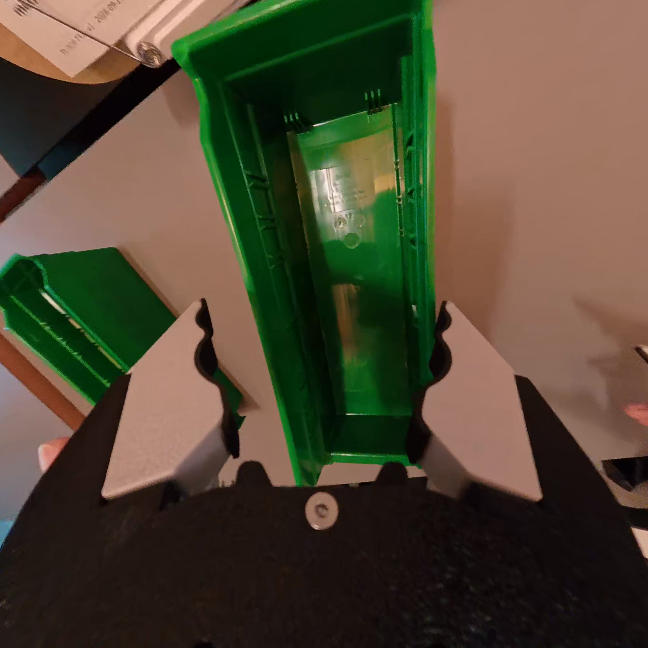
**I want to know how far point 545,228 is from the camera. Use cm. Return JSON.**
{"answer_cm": 24.6}

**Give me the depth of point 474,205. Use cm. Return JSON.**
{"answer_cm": 24.9}

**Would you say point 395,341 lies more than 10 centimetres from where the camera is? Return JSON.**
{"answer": true}

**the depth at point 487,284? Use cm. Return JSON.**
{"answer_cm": 27.8}

